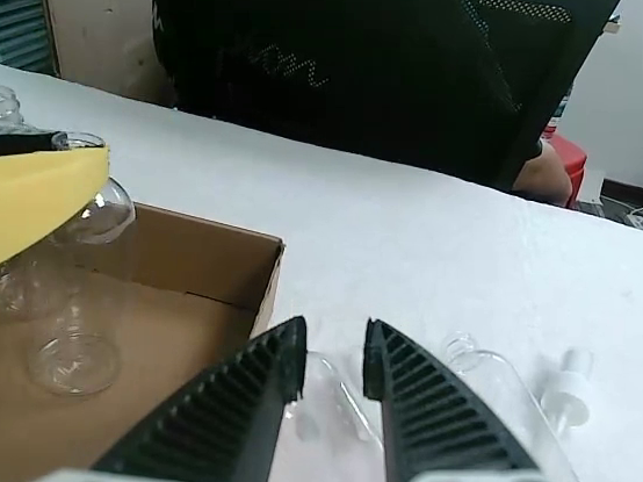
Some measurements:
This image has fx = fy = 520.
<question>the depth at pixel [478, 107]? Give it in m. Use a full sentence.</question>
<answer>Pixel [478, 107] sits 0.574m from the camera.</answer>
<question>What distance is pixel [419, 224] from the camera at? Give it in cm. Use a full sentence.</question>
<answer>In camera coordinates, pixel [419, 224] has a depth of 40.2cm.</answer>
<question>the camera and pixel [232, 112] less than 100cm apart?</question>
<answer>yep</answer>
